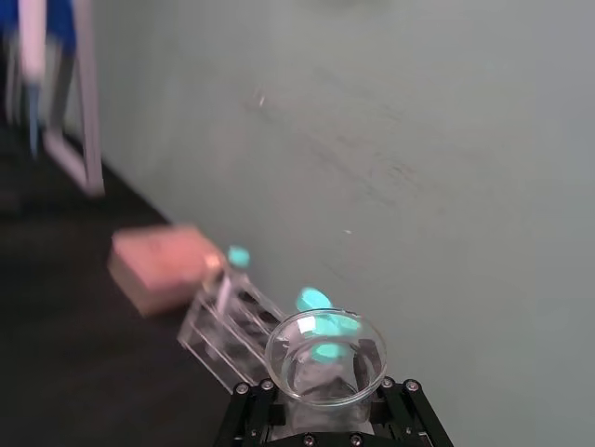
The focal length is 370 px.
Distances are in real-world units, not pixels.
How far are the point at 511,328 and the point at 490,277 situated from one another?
91 millimetres

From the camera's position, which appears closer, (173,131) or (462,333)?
(462,333)

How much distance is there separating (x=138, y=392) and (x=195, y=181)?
694mm

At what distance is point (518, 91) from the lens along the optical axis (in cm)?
55.5

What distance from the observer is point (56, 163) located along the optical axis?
606 mm

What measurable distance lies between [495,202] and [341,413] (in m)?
0.570

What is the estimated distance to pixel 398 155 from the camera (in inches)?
26.28

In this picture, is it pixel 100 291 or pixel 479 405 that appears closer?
pixel 100 291

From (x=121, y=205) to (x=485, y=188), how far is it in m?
0.595

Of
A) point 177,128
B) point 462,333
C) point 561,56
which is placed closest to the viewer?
point 561,56

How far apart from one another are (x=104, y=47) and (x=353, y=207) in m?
0.948

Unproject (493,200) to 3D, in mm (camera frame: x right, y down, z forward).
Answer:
(320, -39, 595)

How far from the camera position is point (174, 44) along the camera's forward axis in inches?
37.13

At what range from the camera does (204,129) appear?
3.043 ft

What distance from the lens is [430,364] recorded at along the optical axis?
0.688 m

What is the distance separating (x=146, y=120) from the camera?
1.049 metres

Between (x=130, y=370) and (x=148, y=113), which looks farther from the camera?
(x=148, y=113)

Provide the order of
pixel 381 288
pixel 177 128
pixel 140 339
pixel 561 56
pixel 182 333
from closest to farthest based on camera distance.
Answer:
pixel 140 339, pixel 182 333, pixel 561 56, pixel 381 288, pixel 177 128

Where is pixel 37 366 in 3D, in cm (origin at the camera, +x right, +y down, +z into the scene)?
(-23.3, 12.8, 32.6)

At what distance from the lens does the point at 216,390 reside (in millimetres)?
380

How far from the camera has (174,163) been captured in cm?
100.9

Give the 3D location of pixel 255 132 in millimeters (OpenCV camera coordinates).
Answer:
(-96, -210, 839)

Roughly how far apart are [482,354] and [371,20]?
62.8 cm
